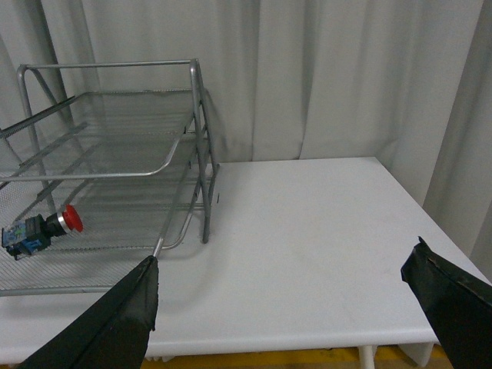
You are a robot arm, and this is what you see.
Query: If the button @ (39,228) were slid sideways to the farther side edge of the photo, which edge would it reach, right or left?
Result: right
Query: Suppose the robot wants the button @ (39,228) to leave its view as fast as possible. Should it rotate the camera left or right?
Result: right
